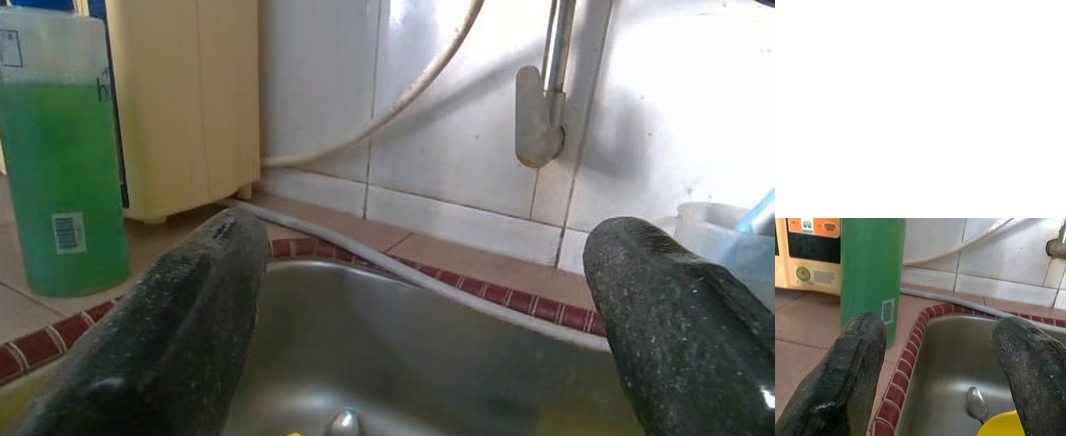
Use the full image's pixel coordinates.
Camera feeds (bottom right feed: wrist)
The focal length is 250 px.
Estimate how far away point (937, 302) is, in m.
0.417
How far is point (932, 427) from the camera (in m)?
0.360
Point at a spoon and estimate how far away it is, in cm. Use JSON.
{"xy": [977, 402], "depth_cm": 40.7}
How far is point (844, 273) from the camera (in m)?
0.231
